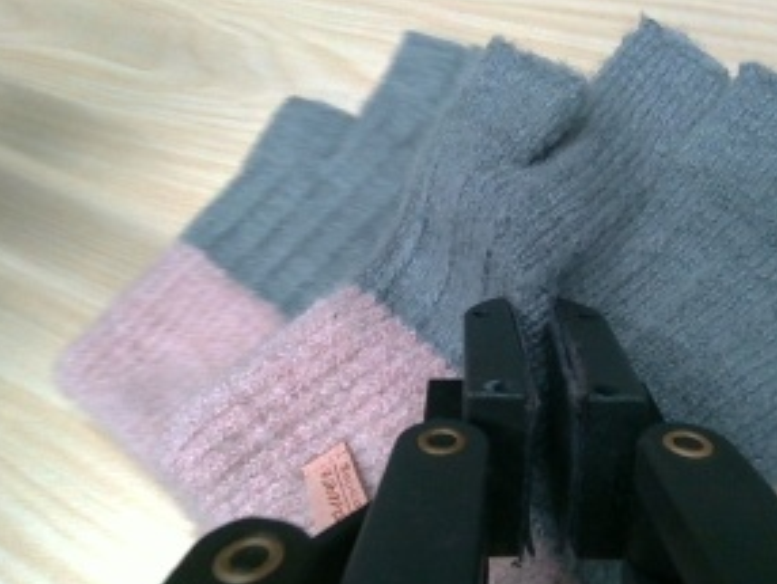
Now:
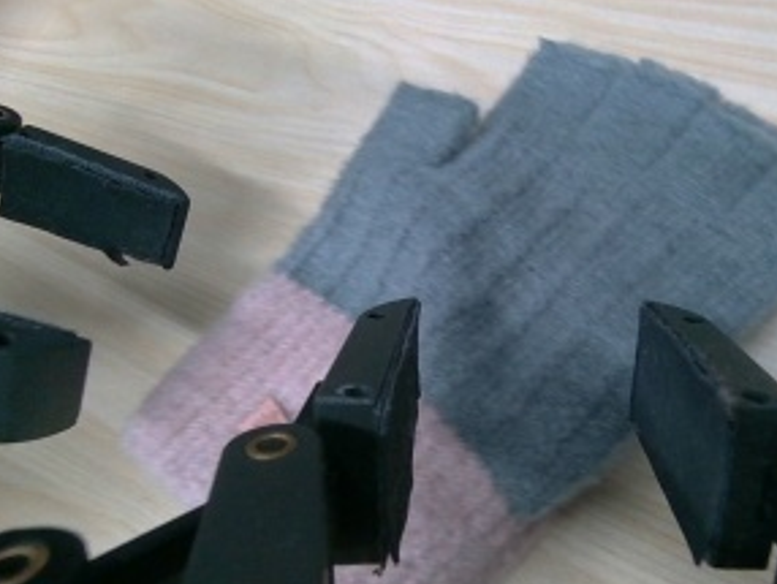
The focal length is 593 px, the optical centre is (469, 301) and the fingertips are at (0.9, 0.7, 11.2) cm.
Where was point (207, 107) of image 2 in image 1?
[94, 81]
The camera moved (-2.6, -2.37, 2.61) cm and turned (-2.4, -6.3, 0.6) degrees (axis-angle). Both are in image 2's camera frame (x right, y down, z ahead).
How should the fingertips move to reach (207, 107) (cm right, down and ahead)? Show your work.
Match in image 1: (94, 81)
Lens distortion: small
With the camera's turn undone = (94, 81) rotated by (2.4, 6.3, -0.6) degrees = (172, 70)
Parallax in y = 70 − 107 = -37 px
Pixels from centre = 70 − 301 = -231 px
Depth = (focal length × move down − pixels from centre × move ahead) / parallax = (593 × (-2.37) − (-231) × 2.61) / (-37) = (-1405.41 − (-602.91)) / (-37) = -802.5 / (-37) = 21.7 cm
Right of the camera = (x − centre x) × depth / focal length = (207 − 469) × 21.7 / 593 = -9.6 cm
Down from the camera = (y − centre y) × depth / focal length = (107 − 301) × 21.7 / 593 = -7.1 cm
From the fingertips = (right, down, depth) − fingertips = (-9.6, -7.1, 21.7) − (0.9, 0.7, 11.2) = (-10.5, -7.8, 10.5) cm
Between the fingers? no
